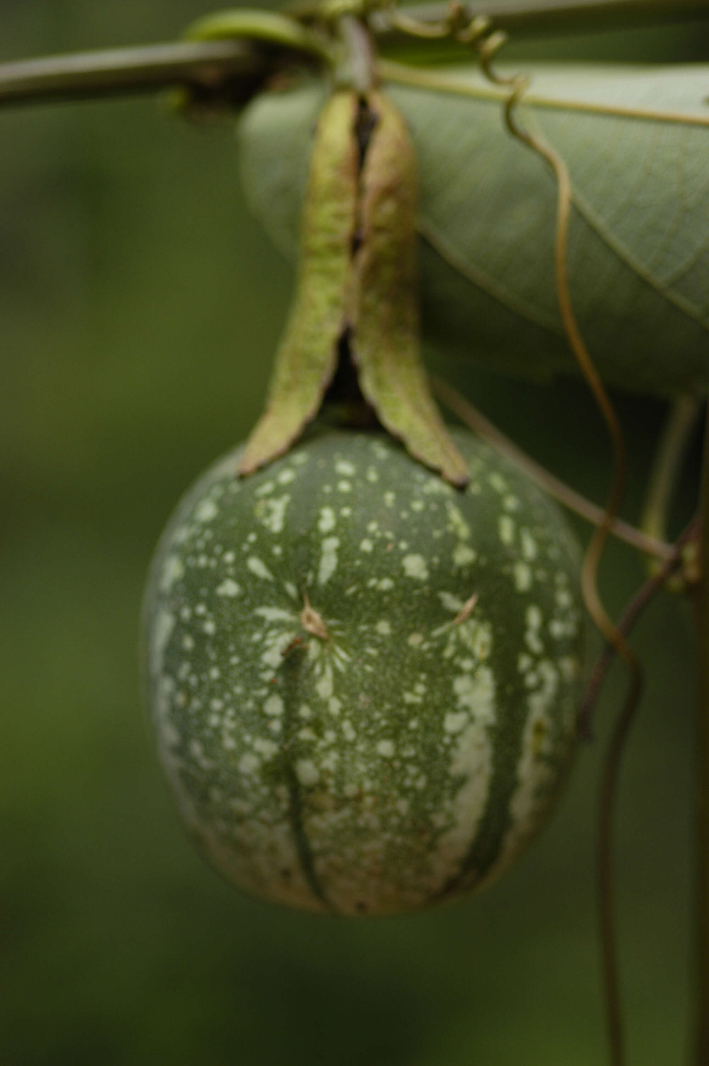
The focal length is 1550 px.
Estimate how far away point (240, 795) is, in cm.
17.5
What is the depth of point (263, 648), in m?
0.171
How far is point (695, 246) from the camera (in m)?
0.181
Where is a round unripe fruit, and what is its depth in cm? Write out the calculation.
Position in the image: (363, 669)
Edge pixels: (350, 913), (380, 435)
Apparent size = sqrt((380 - 350)**2 + (913 - 435)**2) = 479 px
Physical size ~ 5.4 cm
Depth = focal length * physical size / apparent size = 1550 * 5.4 / 479 = 17.5 cm
